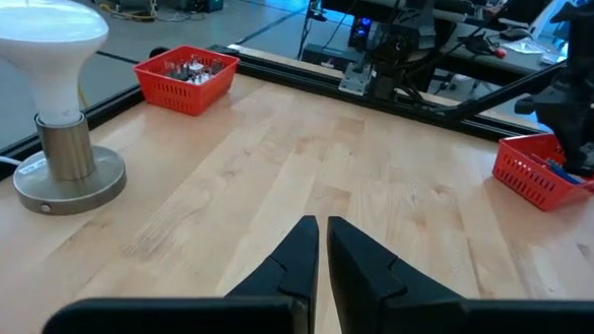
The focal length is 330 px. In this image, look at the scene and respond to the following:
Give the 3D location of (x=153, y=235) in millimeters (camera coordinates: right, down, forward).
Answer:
(-135, 64, 306)

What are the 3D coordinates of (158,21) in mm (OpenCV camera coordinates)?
(-1707, -1793, 4020)

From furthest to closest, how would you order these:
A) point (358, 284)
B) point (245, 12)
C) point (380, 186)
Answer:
point (245, 12), point (380, 186), point (358, 284)

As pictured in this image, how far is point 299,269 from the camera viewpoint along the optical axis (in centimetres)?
6.9

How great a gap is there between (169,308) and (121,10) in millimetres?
5029

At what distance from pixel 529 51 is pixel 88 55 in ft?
3.906

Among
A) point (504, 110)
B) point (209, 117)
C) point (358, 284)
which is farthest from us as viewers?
point (504, 110)

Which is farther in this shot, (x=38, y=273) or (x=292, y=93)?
(x=292, y=93)

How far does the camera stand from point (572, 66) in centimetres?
43.3

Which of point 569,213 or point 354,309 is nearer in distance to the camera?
point 354,309

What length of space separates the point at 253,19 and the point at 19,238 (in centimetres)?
505.3

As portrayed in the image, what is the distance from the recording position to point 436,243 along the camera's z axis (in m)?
0.364

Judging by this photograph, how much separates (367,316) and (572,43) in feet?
1.730

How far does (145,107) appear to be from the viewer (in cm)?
50.0

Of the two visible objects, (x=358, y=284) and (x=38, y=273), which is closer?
(x=358, y=284)

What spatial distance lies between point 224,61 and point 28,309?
1.487 feet

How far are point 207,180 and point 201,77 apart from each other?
0.754 ft

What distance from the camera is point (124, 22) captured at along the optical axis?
3761 millimetres

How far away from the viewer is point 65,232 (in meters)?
0.290

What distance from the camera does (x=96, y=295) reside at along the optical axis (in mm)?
248

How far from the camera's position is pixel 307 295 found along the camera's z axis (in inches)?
2.36

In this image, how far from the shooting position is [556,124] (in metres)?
0.442

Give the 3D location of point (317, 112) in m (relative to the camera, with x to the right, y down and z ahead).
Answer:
(0.036, -0.097, 0.588)
